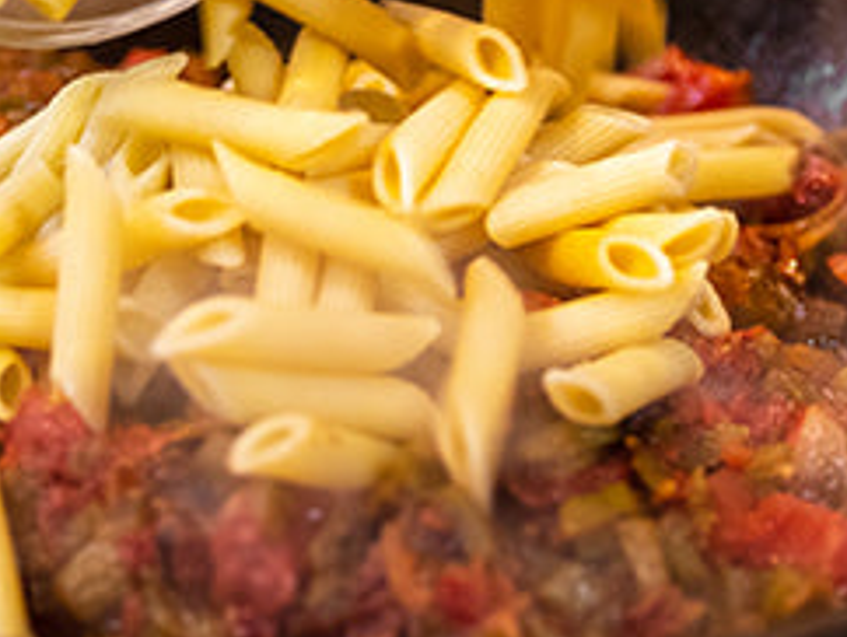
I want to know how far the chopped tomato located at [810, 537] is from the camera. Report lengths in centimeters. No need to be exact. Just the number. 39
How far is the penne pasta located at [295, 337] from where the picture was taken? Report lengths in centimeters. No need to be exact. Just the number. 39
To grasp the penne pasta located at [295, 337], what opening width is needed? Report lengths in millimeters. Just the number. 11
